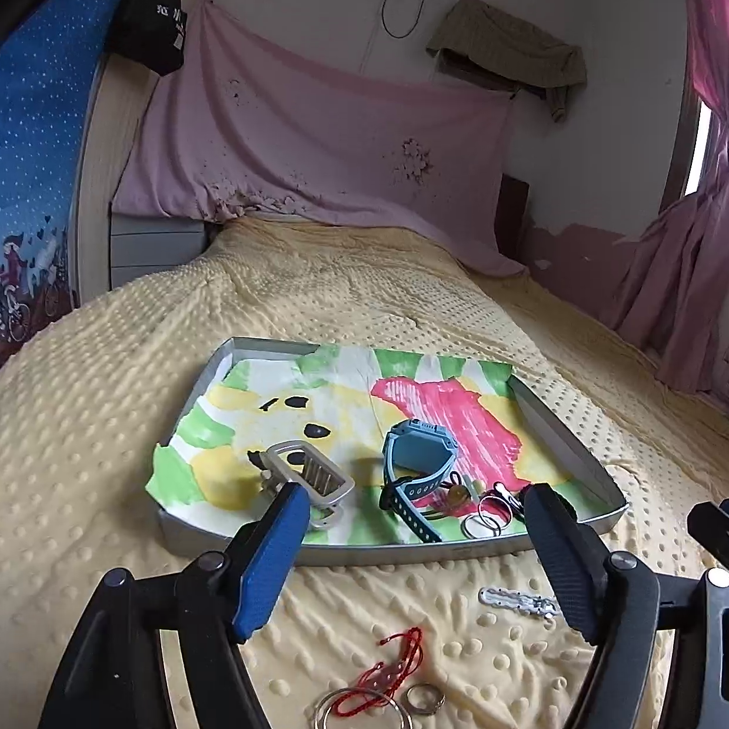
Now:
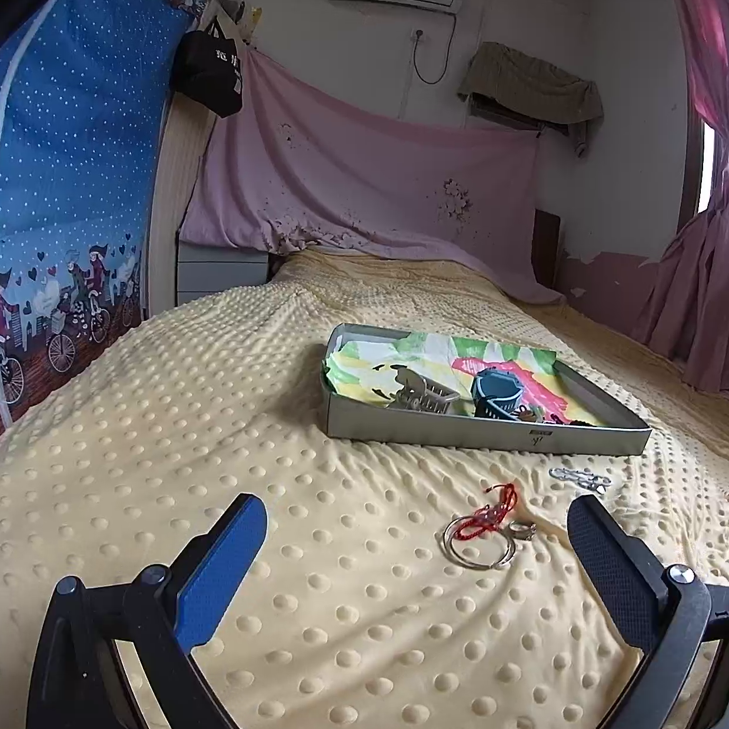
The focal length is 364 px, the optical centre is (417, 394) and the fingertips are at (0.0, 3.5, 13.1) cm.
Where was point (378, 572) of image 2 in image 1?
out of view
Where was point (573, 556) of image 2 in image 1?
out of view
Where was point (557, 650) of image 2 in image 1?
out of view
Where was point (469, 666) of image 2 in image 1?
out of view
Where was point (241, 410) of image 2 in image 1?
[81, 506]
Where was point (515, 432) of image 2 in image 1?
[426, 550]
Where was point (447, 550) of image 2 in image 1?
out of view
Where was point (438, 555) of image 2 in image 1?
out of view
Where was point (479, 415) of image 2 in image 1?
[384, 506]
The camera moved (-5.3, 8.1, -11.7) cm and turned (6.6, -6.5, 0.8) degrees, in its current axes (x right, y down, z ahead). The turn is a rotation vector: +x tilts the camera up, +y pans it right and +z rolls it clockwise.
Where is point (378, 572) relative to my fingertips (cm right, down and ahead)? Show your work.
Same point in image 1: out of view, so can't triangulate
Depth ≈ 18.3 cm
Right of the camera ≈ -2.2 cm
Down from the camera ≈ 9.8 cm
Offset = (right, down, depth) − fingertips = (-2.2, 9.8, 18.3) − (0.0, 3.5, 13.1) = (-2.2, 6.3, 5.2) cm
If I closed now, would that point be between the fingertips? no
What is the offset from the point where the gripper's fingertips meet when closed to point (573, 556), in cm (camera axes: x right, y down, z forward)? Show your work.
Same point in image 1: out of view, so can't triangulate
Depth ≈ 21.1 cm
Right of the camera ≈ 10.5 cm
Down from the camera ≈ 10.9 cm
Offset = (right, down, depth) − fingertips = (10.5, 10.9, 21.1) − (0.0, 3.5, 13.1) = (10.5, 7.4, 8.0) cm
If I closed now, would that point be between the fingertips? no
